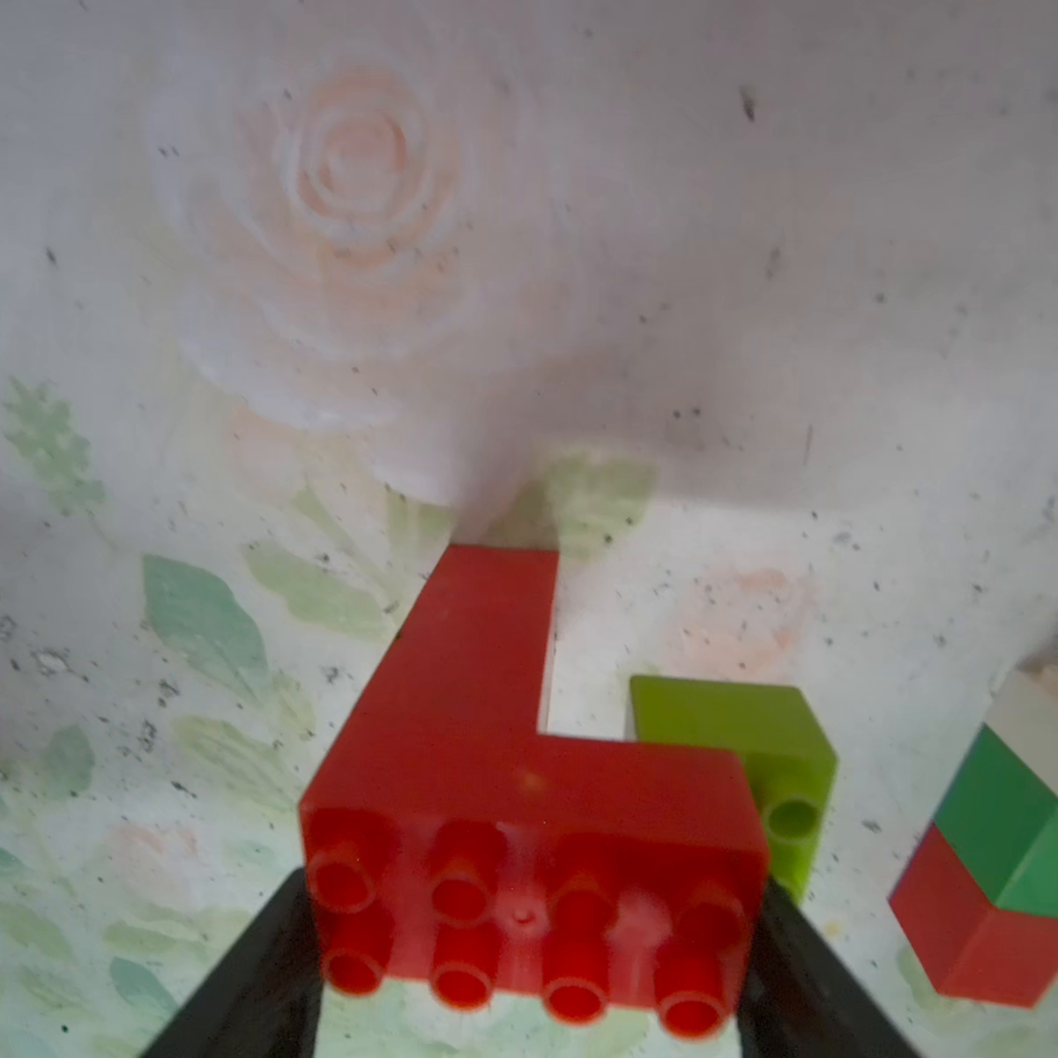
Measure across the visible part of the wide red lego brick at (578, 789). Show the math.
Physical size ≈ 6.3 cm
Edges: (326, 756), (756, 813)
Size in the image = √((756 − 326)² + (813 − 756)²) = 434 px
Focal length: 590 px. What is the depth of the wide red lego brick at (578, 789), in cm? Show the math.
Depth = focal length × physical size / size in the image = 590 × 6.3 / 434 = 8.6 cm
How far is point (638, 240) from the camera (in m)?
0.141
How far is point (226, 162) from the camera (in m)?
0.138
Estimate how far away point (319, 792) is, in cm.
8.4
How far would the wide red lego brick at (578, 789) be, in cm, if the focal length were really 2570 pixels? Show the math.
Depth = focal length × physical size / size in the image = 2570 × 6.3 / 434 = 37.3 cm
